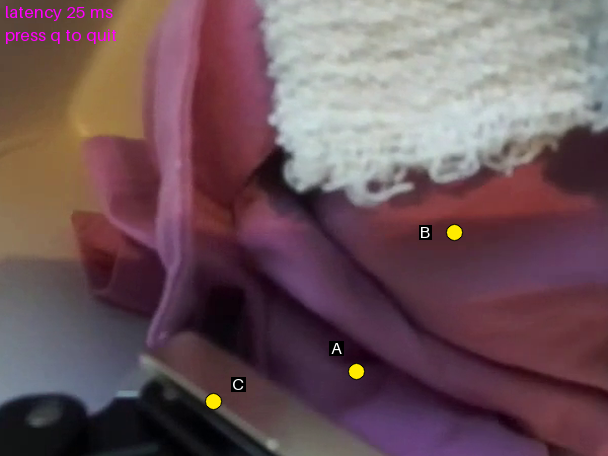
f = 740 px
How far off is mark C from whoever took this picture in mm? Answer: 104 mm from the camera.
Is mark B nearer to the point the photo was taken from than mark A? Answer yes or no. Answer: Yes
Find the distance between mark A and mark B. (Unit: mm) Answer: 38 mm or so.
